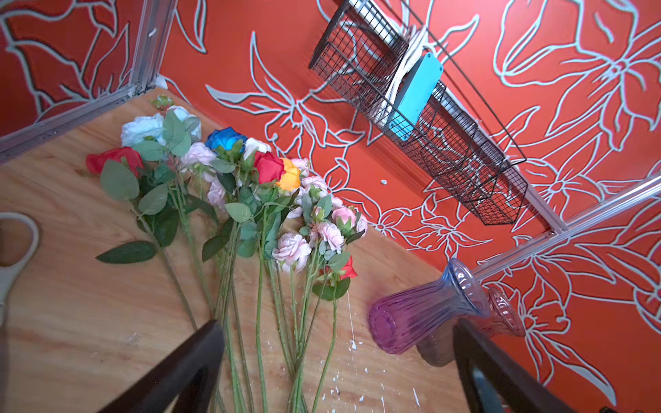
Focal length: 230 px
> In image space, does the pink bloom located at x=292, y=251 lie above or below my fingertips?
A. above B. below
A
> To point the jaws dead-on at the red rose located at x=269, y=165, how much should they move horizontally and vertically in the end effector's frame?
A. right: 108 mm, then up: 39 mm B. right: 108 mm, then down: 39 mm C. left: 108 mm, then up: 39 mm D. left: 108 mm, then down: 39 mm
D
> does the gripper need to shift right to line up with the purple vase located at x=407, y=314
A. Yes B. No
A
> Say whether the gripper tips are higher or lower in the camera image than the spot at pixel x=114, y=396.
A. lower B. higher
B
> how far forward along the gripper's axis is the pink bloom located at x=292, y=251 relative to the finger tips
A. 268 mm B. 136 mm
A
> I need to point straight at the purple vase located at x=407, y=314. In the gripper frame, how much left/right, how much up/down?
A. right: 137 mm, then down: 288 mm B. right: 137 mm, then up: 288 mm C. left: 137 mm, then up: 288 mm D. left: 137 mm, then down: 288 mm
A
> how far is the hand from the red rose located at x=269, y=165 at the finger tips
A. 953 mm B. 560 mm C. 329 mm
C
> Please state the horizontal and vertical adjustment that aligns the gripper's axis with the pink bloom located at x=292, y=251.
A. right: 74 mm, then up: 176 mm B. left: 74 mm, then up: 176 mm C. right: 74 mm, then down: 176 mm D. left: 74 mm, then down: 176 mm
D
